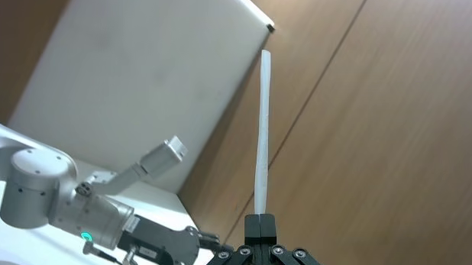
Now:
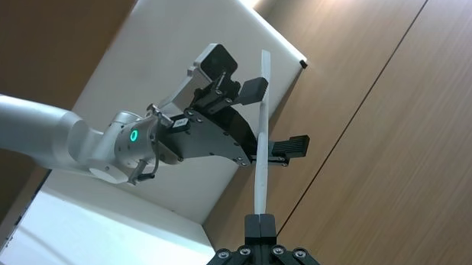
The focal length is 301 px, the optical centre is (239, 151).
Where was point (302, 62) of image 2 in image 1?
[269, 26]
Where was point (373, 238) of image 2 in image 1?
[339, 194]
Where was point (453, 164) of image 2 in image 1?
[409, 120]
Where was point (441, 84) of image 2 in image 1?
[400, 45]
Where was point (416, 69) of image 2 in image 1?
[377, 31]
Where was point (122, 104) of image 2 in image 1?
[84, 75]
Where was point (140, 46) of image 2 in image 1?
[98, 12]
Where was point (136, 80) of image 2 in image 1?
[97, 50]
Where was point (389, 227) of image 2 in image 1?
[352, 183]
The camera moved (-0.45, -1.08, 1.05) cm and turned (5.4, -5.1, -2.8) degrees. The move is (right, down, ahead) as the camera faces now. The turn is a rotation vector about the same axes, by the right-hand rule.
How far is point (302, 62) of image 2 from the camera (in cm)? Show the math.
Match in image 1: (269, 26)
Lens distortion: small
Without the rotation = (269, 26) rotated by (-5.4, 5.1, 2.8) degrees = (300, 59)
Parallax in y = 59 - 62 = -3 px, too small to triangulate
Depth ≈ 96.2 cm
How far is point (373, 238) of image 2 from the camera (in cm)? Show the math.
Match in image 1: (339, 194)
Lens distortion: small
Without the rotation = (339, 194) rotated by (-5.4, 5.1, 2.8) degrees = (369, 231)
Parallax in y = 231 - 238 = -7 px, too small to triangulate
Depth ≈ 53.1 cm
